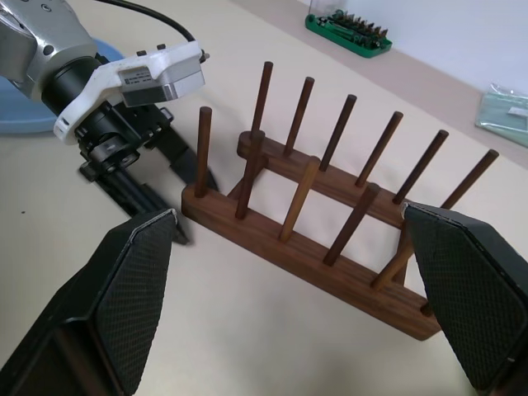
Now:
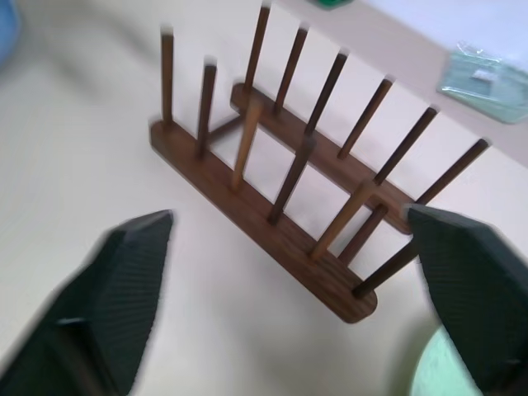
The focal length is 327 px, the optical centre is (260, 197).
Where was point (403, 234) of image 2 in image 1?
hidden
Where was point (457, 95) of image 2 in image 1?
[495, 129]
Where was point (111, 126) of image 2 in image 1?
hidden
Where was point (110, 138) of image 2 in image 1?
hidden
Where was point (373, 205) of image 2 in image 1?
hidden
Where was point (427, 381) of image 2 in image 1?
hidden
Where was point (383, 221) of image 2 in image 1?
hidden
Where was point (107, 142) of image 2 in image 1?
hidden
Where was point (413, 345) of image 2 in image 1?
hidden
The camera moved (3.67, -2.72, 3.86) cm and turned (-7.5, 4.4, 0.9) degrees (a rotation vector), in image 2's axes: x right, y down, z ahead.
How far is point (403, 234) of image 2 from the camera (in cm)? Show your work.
Same point in image 1: hidden, so can't triangulate
Depth by eye ≈ 26.6 cm
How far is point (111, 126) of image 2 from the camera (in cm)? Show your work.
Same point in image 1: hidden, so can't triangulate
Depth by eye ≈ 26.6 cm
